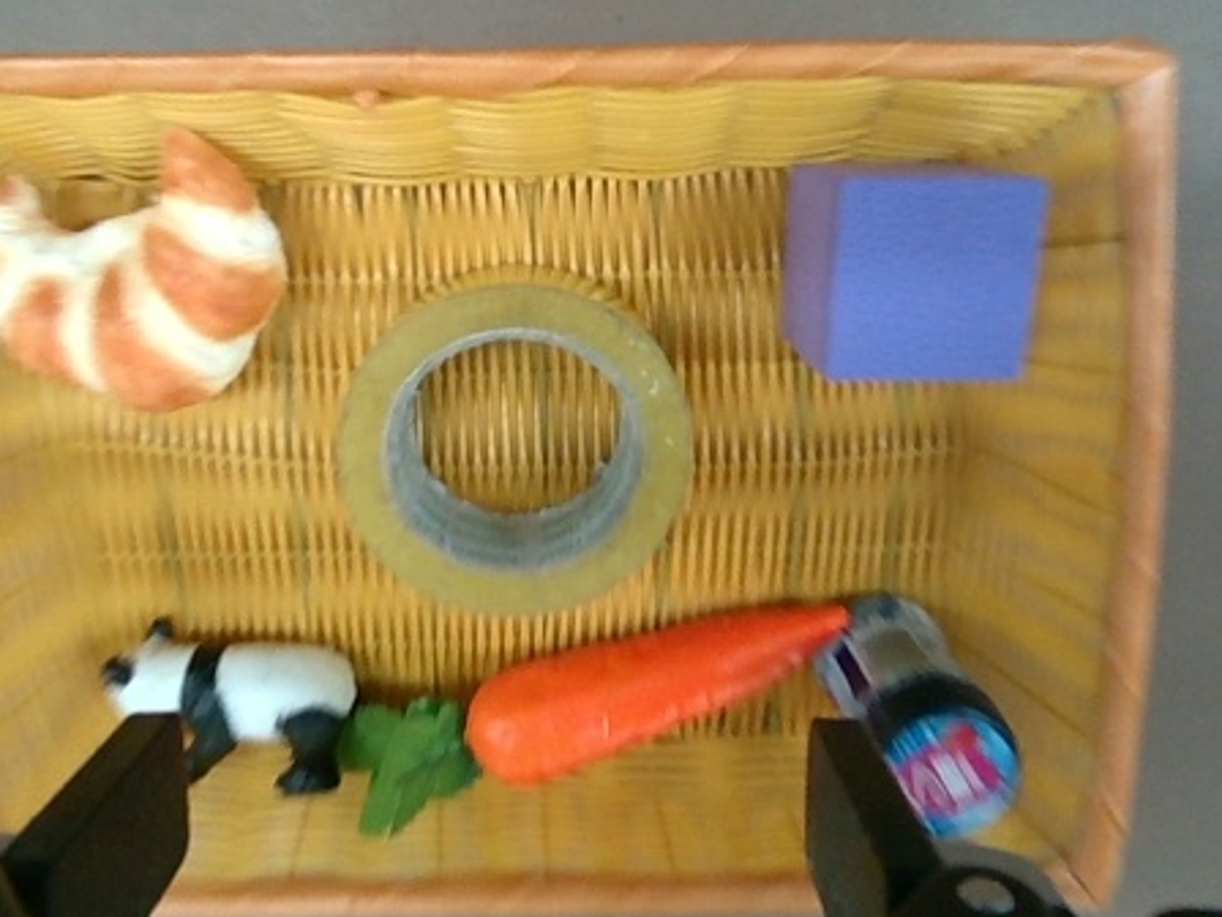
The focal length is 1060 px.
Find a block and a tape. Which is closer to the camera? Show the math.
Block: at (909, 260), depth ≈ 30.7 cm
Tape: at (489, 560), depth ≈ 35.2 cm
Depths: 30.7 < 35.2
Answer: block
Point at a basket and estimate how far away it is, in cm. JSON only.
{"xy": [47, 517], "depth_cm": 37.9}
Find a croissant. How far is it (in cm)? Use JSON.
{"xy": [145, 307], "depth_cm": 32.5}
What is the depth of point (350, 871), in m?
0.37
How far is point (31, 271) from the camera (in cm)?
33.1
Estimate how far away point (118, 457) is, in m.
0.39
